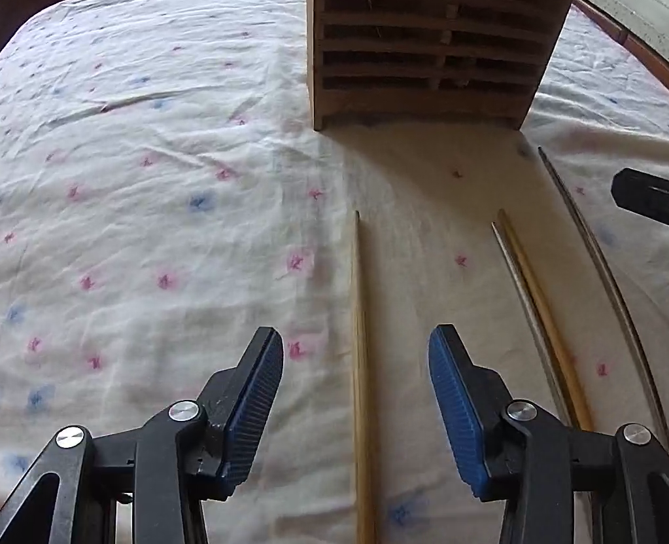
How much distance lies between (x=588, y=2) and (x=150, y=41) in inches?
23.44

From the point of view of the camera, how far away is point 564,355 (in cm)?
15.0

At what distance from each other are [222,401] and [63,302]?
0.119 m

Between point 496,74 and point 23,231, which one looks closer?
point 23,231

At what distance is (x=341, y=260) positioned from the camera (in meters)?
0.172

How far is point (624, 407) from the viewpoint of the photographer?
0.138 m

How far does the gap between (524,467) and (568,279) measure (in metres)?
0.139

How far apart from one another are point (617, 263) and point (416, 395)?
0.450ft

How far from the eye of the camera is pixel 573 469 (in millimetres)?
63

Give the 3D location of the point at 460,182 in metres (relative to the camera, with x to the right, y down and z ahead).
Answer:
(0.067, -0.047, 0.204)

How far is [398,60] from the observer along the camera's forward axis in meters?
0.190

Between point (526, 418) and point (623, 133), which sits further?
point (623, 133)

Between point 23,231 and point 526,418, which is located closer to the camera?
point 526,418

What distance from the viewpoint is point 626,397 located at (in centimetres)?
14.0

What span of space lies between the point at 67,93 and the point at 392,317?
11.14 inches

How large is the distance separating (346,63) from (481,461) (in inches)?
7.41

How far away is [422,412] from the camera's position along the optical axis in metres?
0.139

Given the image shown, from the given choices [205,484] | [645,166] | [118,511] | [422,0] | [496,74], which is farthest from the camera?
[645,166]

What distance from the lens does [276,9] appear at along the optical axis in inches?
12.45

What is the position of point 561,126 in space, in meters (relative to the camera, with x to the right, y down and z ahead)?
(0.160, -0.100, 0.239)

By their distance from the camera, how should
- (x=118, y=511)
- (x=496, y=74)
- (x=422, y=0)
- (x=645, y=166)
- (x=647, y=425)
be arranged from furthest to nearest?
1. (x=645, y=166)
2. (x=496, y=74)
3. (x=422, y=0)
4. (x=647, y=425)
5. (x=118, y=511)

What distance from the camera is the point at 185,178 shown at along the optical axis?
0.633 feet

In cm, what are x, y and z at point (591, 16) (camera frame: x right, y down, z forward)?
(38.1, -37.0, 41.9)
